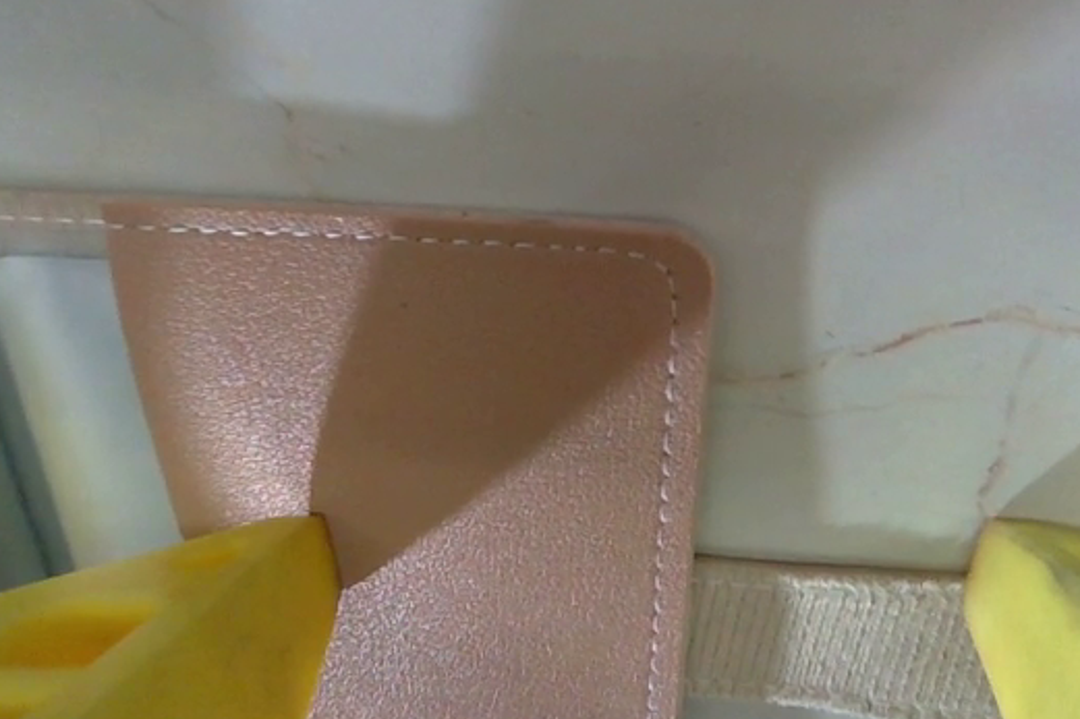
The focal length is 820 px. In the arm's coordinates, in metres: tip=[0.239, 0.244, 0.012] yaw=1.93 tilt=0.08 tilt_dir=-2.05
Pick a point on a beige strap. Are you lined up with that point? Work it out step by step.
Beige strap: pixel (826, 633)
Going straight down, the gripper lands at: (656, 560)
Gap right in the picture: about 0.020 m
Gap up in the picture: about -0.010 m
Picture right, in the arm's axes = (cos(yaw), sin(yaw)) = (cos(1.93), sin(1.93)) = (-0.352, 0.936)
Picture up, in the arm's axes = (-sin(yaw), cos(yaw)) = (-0.936, -0.352)
Move = gap right * picture right + gap up * picture up = 0.020 * (-0.352, 0.936) + (-0.010) * (-0.936, -0.352) = (0.002, 0.022) m
New position = tip + move = (0.239, 0.244) + (0.002, 0.022) = (0.241, 0.266) m
Distance to move = sqrt(0.002^2 + 0.022^2) = 0.022 m
Lined up (within 0.02 m)? 0.022 >= 0.02, so no
